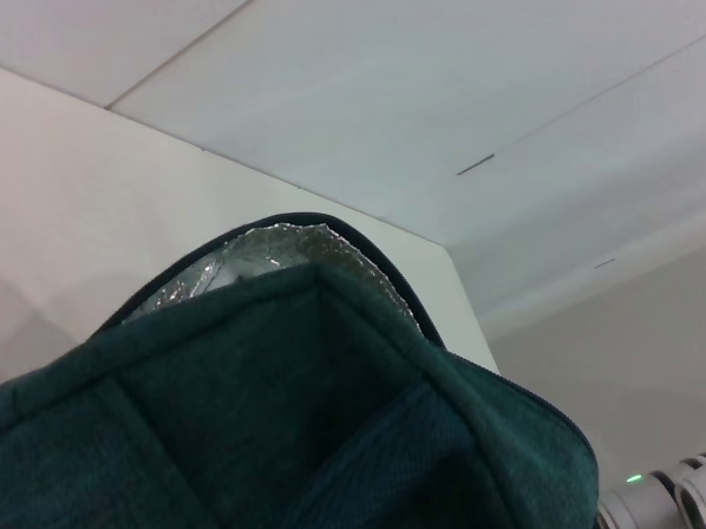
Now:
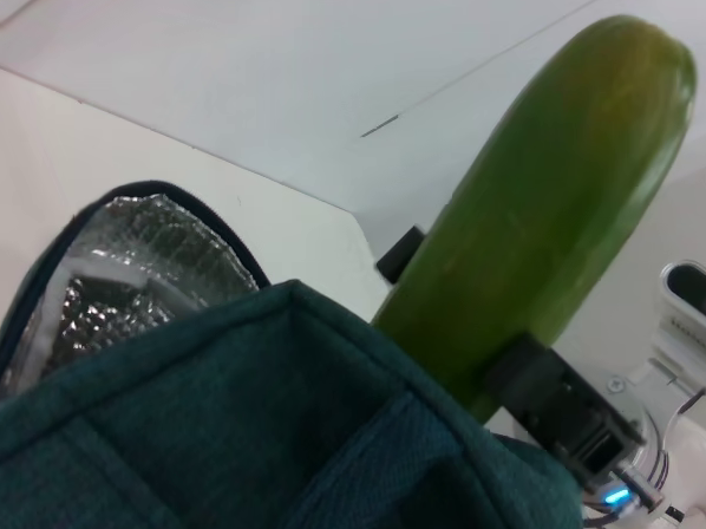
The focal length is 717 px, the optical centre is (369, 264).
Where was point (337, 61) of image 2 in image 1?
[436, 107]
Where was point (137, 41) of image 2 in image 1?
[255, 95]
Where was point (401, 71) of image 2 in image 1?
[499, 113]
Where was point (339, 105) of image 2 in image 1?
[436, 146]
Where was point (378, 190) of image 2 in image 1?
[470, 224]
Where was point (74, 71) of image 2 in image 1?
[198, 122]
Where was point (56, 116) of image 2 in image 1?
[180, 163]
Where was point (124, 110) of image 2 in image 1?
[239, 155]
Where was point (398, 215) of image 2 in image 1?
[489, 248]
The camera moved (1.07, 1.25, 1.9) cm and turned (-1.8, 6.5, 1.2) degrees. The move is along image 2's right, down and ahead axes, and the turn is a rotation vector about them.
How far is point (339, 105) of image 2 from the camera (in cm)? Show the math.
In image 1: (436, 146)
Lens distortion: small
Corrected for the turn = (436, 146) rotated by (1.8, -6.5, -1.2) degrees = (352, 123)
Disparity in y = 123 − 105 = 18 px
Pixels from centre = 123 − 264 = -141 px
Depth = (focal length × move down − pixels from centre × move ahead) / disparity = (717 × 1.25 − (-141) × 1.9) / 18 = (896.25 − (-267.9)) / 18 = 1164.15 / 18 = 64.7 cm
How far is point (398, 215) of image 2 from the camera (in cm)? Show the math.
In image 1: (489, 248)
Lens distortion: small
Corrected for the turn = (489, 248) rotated by (1.8, -6.5, -1.2) degrees = (406, 224)
Disparity in y = 224 − 215 = 9 px, too small to triangulate
Depth ≈ 103.2 cm
